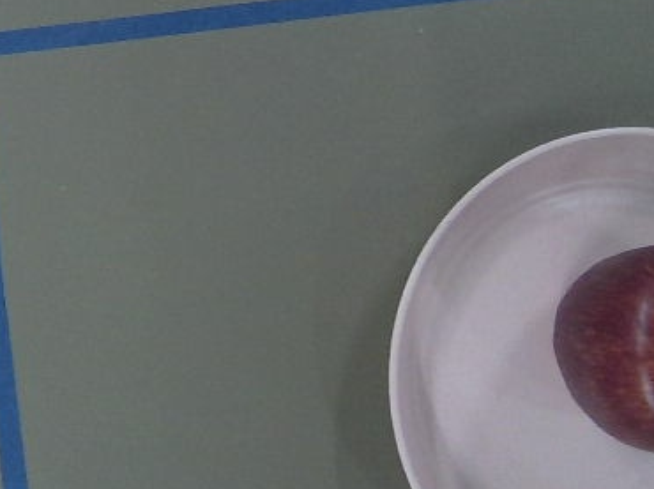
What is the distance between the camera and the spot at pixel 89,59?
a) 25.5 inches b) 13.2 inches
b) 13.2 inches
Checking: how far is the spot at pixel 407,391 from the spot at pixel 453,145?
a) 6.2 inches b) 2.8 inches c) 4.1 inches
c) 4.1 inches
Report the point-to-point distance between the spot at pixel 7,401 and the spot at pixel 251,13.
a) 7.6 inches b) 4.2 inches c) 2.3 inches d) 1.3 inches
a) 7.6 inches
Give an estimate of the distance between the spot at pixel 89,59 and the spot at pixel 154,398.
a) 1.4 inches b) 5.7 inches c) 3.6 inches d) 2.2 inches
b) 5.7 inches
How much distance separates the camera from the spot at pixel 251,13?
a) 13.6 inches b) 85.9 inches c) 46.5 inches d) 25.2 inches
a) 13.6 inches
what depth is the spot at pixel 453,145 at
a) 14.0 inches b) 29.3 inches
a) 14.0 inches
the depth at the spot at pixel 154,398?
a) 19.7 inches b) 13.2 inches c) 43.7 inches d) 29.3 inches
b) 13.2 inches
How far away does the spot at pixel 379,110 sit from the point where this was shot?
a) 8.4 inches b) 13.8 inches
b) 13.8 inches
